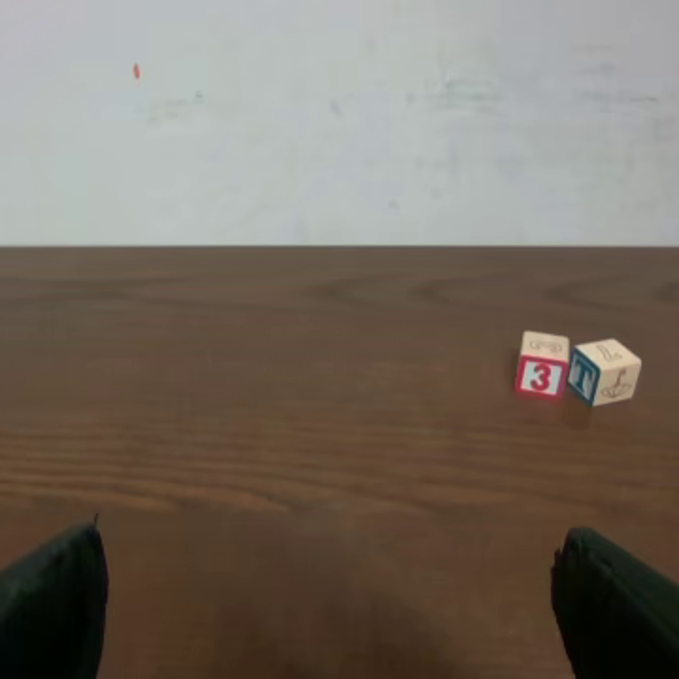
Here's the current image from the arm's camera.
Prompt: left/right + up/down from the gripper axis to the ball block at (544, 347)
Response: right: 13.5cm; down: 10.3cm

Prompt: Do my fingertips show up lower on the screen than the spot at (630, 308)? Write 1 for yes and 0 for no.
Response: 1

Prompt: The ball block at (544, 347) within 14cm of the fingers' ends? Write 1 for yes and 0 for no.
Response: 0

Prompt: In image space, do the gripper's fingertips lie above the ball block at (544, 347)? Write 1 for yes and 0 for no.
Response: 0

